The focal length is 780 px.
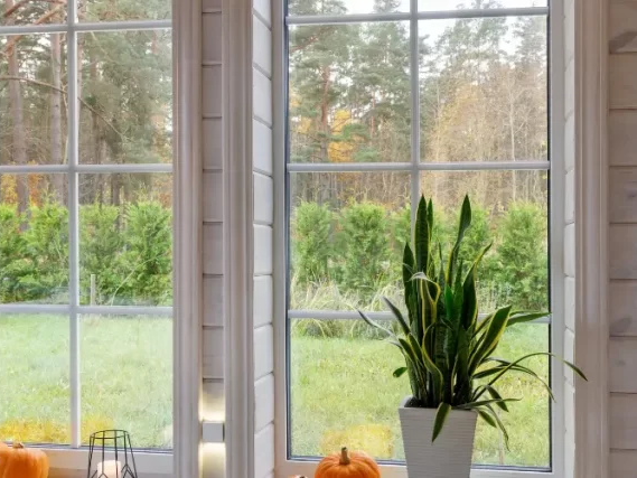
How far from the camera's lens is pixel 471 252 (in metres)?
2.03

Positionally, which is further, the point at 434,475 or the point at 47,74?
the point at 47,74

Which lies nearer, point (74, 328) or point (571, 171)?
point (571, 171)

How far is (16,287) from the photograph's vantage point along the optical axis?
225 centimetres

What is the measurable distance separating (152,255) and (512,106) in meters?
1.05

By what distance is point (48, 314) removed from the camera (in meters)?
2.23

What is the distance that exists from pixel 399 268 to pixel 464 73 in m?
0.55

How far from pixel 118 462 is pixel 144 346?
0.31m

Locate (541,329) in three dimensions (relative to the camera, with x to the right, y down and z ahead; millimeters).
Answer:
(583, 237, 2024)

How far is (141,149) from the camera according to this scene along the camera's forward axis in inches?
85.5

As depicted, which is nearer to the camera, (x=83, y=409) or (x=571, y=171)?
(x=571, y=171)

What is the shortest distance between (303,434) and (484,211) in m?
0.78

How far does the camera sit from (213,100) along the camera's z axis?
2.00m

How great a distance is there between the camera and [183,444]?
1995mm

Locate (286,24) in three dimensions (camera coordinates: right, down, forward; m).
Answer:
(-0.09, -0.59, 2.15)

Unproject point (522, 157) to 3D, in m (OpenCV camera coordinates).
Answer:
(0.54, -0.22, 2.04)

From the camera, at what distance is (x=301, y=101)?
2.15 m

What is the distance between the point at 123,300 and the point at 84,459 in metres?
0.45

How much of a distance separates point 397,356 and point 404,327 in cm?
28

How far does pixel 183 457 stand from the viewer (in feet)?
6.55

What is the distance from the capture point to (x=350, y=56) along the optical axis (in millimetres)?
2113
